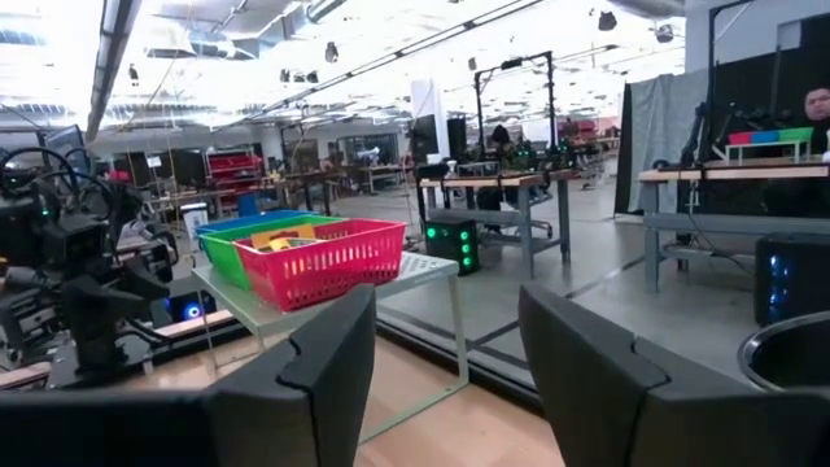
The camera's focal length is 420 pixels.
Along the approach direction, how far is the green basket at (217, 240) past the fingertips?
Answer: 35.0 cm
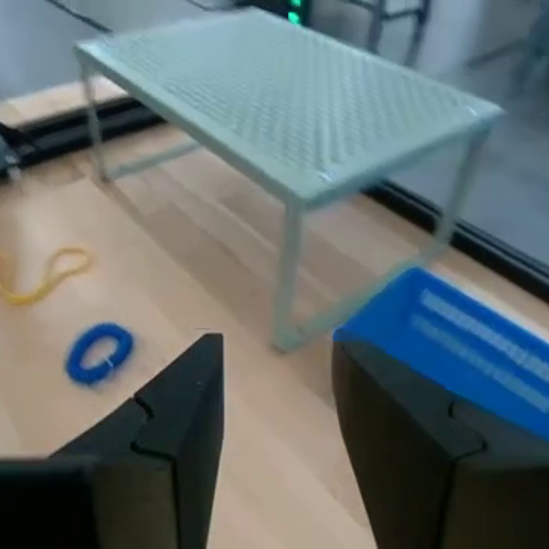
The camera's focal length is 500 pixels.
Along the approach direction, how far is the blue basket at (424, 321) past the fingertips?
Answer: 27.5 cm
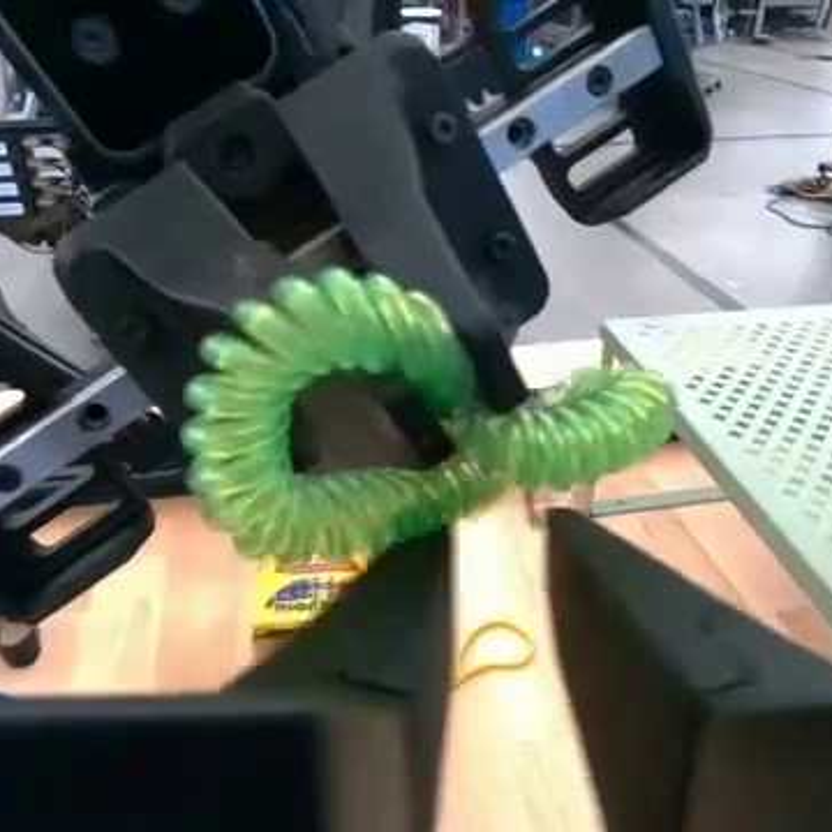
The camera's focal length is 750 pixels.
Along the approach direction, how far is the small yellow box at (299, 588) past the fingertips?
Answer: 30.9 cm
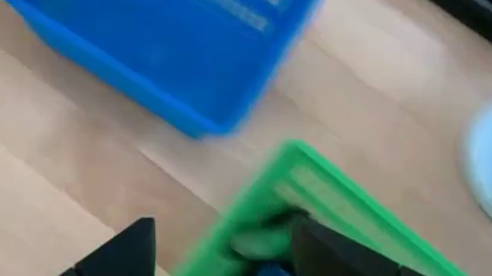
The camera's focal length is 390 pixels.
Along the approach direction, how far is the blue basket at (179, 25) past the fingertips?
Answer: 18.8 cm
